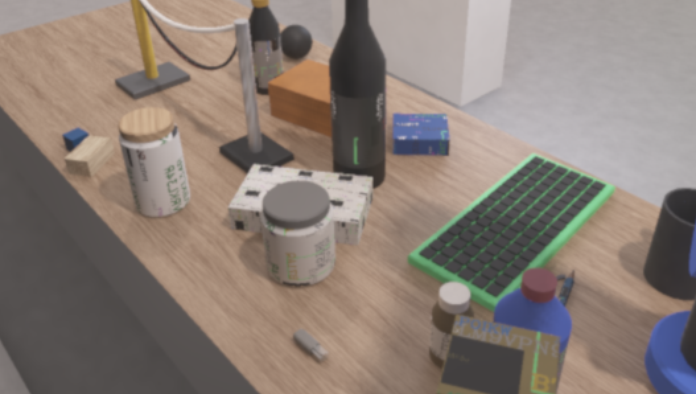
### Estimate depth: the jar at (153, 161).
approximately 85.8 cm

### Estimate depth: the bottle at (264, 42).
approximately 112.6 cm

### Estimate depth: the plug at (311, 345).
approximately 71.8 cm

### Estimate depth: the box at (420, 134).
approximately 101.4 cm

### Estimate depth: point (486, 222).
approximately 86.3 cm

